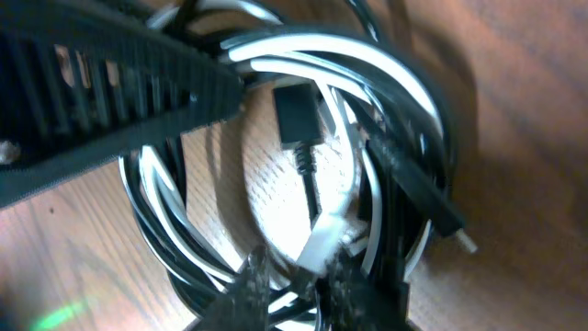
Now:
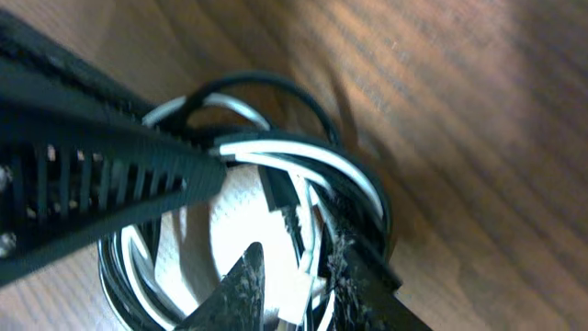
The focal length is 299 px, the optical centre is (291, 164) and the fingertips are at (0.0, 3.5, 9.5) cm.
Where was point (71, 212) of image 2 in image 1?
[73, 127]
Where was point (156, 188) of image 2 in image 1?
[160, 102]
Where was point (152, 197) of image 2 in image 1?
[158, 113]
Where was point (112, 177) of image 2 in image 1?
[110, 88]
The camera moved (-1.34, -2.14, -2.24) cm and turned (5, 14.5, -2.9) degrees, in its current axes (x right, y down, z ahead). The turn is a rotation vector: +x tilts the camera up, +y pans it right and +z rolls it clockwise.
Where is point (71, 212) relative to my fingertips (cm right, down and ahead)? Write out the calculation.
In image 1: (73, 127)
Lens distortion: small
Without the rotation = (73, 127) rotated by (-5, -14.5, 2.9) degrees = (-67, 131)
Parallax in x = -67 - 71 = -138 px
Pixels from centre = -67 - 291 = -358 px
Depth = (focal length * move right - pixels from centre * move ahead) / parallax = (299 * (-1.34) - (-358) * (-2.24)) / (-138) = (-400.66 - 801.92) / (-138) = -1202.58 / (-138) = 8.7 cm
Right of the camera = (x - centre x) * depth / focal length = (71 - 291) * 8.7 / 299 = -6.4 cm
Down from the camera = (y - centre y) * depth / focal length = (212 - 164) * 8.7 / 299 = 1.4 cm
From the fingertips = (right, down, depth) - fingertips = (-6.4, 1.4, 8.7) - (0.0, 3.5, 9.5) = (-6.4, -2.1, -0.8) cm
Would closing now pinch that exact spot? no
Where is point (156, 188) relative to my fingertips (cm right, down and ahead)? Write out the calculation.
In image 1: (160, 102)
Lens distortion: small
Without the rotation = (160, 102) rotated by (-5, -14.5, 2.9) degrees = (63, 112)
Parallax in x = 63 - 156 = -93 px
Pixels from centre = 63 - 291 = -228 px
Depth = (focal length * move right - pixels from centre * move ahead) / parallax = (299 * (-1.34) - (-228) * (-2.24)) / (-93) = (-400.66 - 510.72) / (-93) = -911.38 / (-93) = 9.8 cm
Right of the camera = (x - centre x) * depth / focal length = (156 - 291) * 9.8 / 299 = -4.4 cm
Down from the camera = (y - centre y) * depth / focal length = (188 - 164) * 9.8 / 299 = 0.8 cm
From the fingertips = (right, down, depth) - fingertips = (-4.4, 0.8, 9.8) - (0.0, 3.5, 9.5) = (-4.4, -2.7, 0.3) cm
Would closing now pinch that exact spot? no
